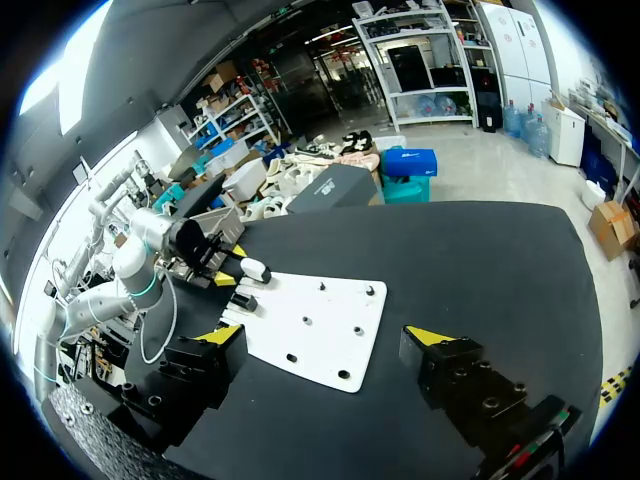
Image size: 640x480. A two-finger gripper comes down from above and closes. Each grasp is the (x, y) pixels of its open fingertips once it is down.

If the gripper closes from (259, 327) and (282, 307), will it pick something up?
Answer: No

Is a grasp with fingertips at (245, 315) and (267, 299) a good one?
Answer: Yes

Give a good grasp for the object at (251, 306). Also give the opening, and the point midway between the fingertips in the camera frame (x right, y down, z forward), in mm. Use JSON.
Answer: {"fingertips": [[244, 317], [268, 296]], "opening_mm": 61, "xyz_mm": [-119, 98, 346]}

